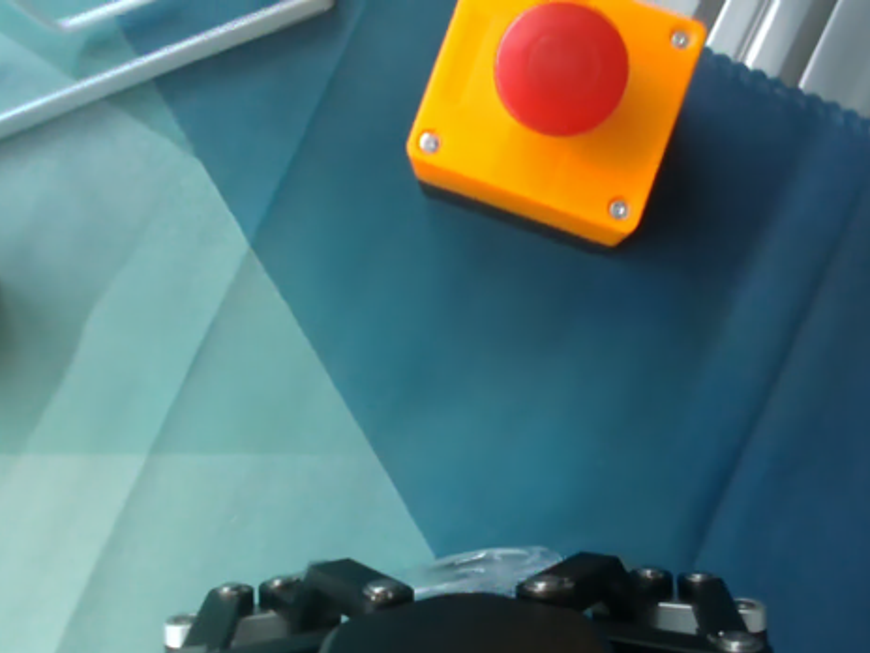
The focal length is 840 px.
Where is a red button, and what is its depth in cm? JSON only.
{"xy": [563, 53], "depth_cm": 24.5}
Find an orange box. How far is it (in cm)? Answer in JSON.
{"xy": [572, 181], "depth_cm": 26.7}
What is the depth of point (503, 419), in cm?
32.7
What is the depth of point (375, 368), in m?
0.328
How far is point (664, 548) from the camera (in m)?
0.325
